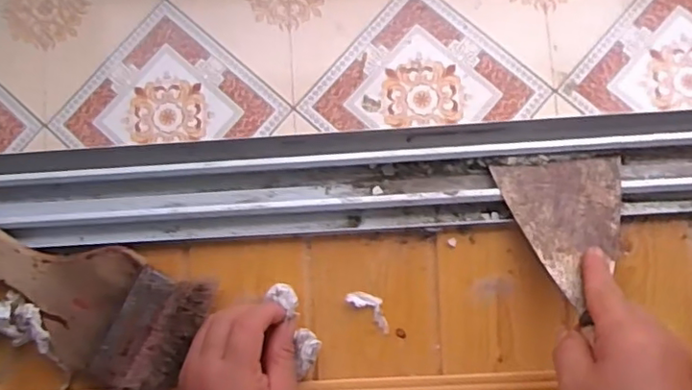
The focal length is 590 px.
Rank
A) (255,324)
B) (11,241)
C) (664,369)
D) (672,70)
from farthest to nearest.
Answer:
(672,70), (11,241), (255,324), (664,369)

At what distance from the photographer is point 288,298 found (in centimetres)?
42.0

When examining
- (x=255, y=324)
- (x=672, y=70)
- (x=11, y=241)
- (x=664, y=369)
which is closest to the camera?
(x=664, y=369)

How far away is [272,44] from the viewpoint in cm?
139.9

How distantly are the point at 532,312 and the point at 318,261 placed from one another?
159 millimetres

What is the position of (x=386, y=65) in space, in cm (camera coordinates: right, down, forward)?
(8.8, -29.5, 137.9)

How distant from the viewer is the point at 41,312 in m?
0.41

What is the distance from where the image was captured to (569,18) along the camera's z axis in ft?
4.57

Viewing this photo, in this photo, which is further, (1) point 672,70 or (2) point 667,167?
(1) point 672,70

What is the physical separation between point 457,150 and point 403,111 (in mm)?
934

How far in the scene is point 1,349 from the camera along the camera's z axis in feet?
1.43

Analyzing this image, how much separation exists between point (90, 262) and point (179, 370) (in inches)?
3.94

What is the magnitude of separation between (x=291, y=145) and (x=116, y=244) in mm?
151

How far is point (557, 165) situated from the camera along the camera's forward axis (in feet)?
1.45

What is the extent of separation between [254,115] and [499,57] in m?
0.57

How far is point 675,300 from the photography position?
43.6 cm

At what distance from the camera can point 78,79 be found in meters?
1.39

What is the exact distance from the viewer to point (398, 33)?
54.82 inches

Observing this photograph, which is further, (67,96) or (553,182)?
(67,96)

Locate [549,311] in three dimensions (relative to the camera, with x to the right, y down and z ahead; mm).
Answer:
(146, 85, 438)

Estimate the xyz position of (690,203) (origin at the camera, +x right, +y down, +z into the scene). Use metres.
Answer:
(0.248, 0.006, 0.448)

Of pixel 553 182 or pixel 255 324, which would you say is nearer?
pixel 255 324

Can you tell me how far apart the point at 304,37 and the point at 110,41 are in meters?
0.47
